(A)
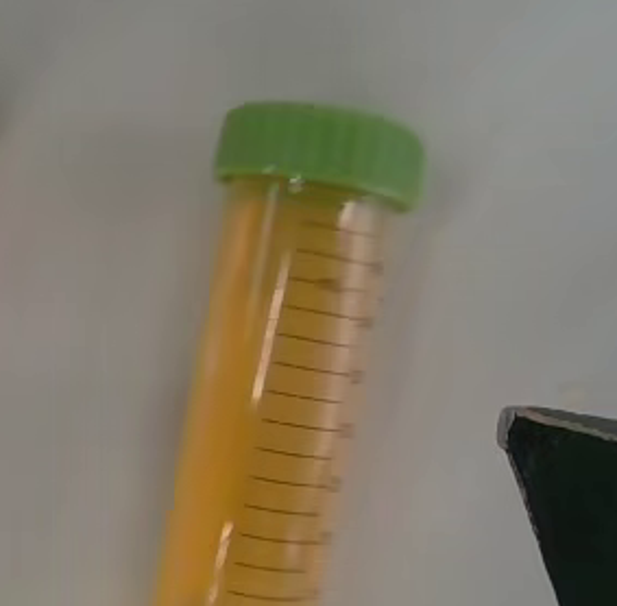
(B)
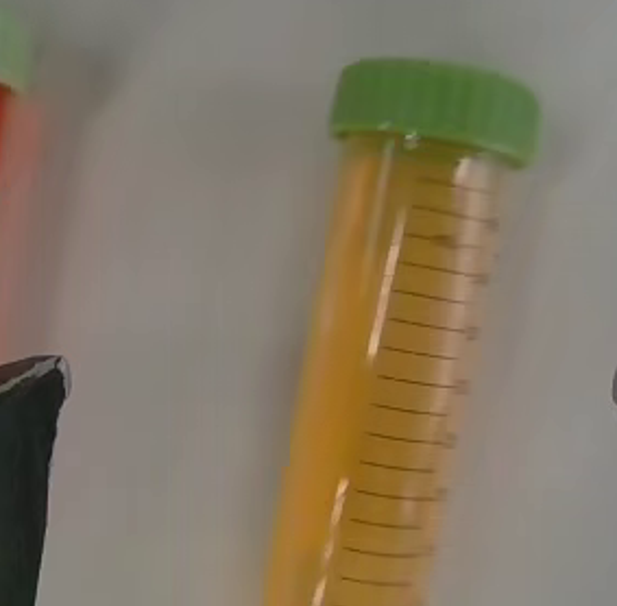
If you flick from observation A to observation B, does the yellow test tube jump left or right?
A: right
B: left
A
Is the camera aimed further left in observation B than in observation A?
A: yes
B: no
A
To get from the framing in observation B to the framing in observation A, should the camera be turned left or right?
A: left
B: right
B
